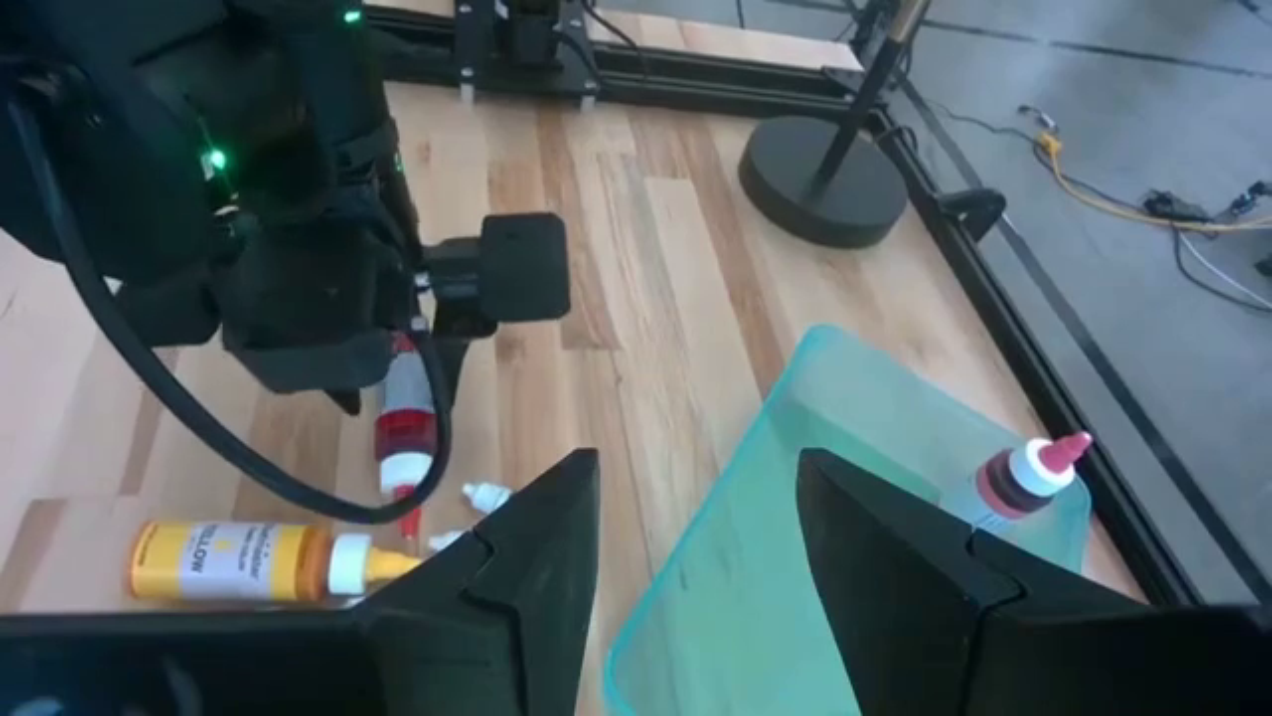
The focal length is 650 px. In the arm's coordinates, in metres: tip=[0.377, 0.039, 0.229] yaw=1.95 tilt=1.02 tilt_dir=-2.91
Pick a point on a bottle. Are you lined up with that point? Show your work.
Bottle: pixel (1018, 480)
Where the gripper would land if it went straight down: (536, 707)
Offset right in the picture ≈ 0.233 m
Offset up in the picture ≈ 0.101 m
Picture right, in the arm's axes = (cos(yaw), sin(yaw)) = (cos(1.95), sin(1.95)) = (-0.370, 0.929)
Picture up, in the arm's axes = (-sin(yaw), cos(yaw)) = (-0.929, -0.370)
Move = offset right × picture right + offset up × picture up = 0.233 × (-0.370, 0.929) + 0.101 × (-0.929, -0.370) = (-0.180, 0.179) m
Goal = tip + move = (0.377, 0.039) + (-0.180, 0.179) = (0.197, 0.218) m
Length of the move = √((-0.180)² + 0.179²) = 0.254 m
Lined up (within 0.02 m)? 0.254 ≥ 0.02, so no
